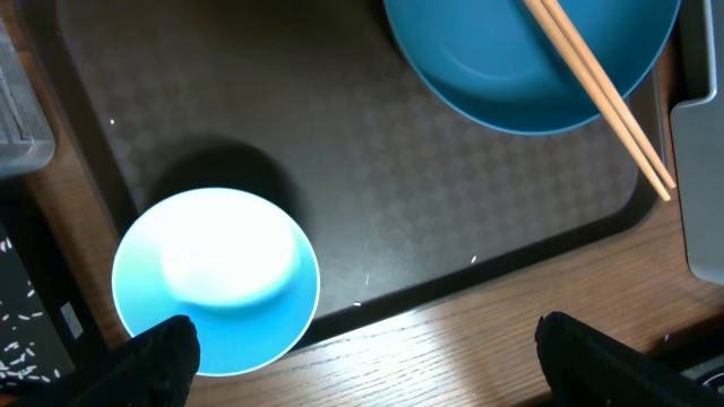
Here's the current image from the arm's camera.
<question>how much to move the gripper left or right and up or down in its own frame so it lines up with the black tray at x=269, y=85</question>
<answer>The alignment correction needed for the black tray at x=269, y=85 in the tool frame is 2.5 inches to the left and 1.4 inches up.</answer>
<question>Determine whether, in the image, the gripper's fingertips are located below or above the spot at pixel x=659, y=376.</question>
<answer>In the image, the gripper's fingertips are above the spot at pixel x=659, y=376.</answer>
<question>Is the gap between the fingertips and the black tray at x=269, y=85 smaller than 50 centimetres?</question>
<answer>Yes</answer>
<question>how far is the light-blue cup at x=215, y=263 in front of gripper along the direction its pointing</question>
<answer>I'd say 5.7 inches.</answer>
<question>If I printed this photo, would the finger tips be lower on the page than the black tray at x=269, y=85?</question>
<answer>Yes.</answer>
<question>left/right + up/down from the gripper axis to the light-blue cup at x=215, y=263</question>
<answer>Shift 4.1 inches to the left and 3.2 inches down.</answer>
